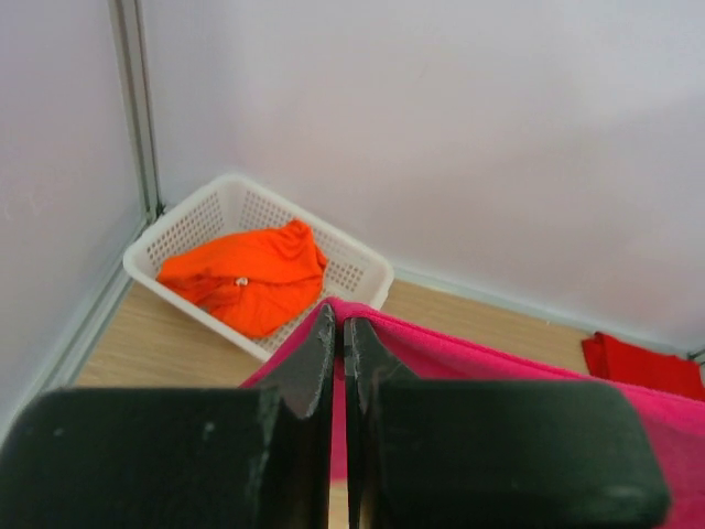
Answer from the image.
Of pixel <56, 341> and pixel <520, 273>, the one farther from the camera is pixel <520, 273>.
The range from the camera to pixel <561, 49> is 52.4cm.
The distance from the camera to pixel <43, 105> is 46.7cm.
Pixel <303, 117> lies at a distance from pixel <56, 341> of about 48.7cm.
The distance between the lens and pixel <176, 381> is 61.9cm.
The 3D distance between pixel <43, 105> and pixel <176, 381> comes to 38.3cm.
Along the camera's viewing axis, pixel <405, 57> is 55.9cm out.
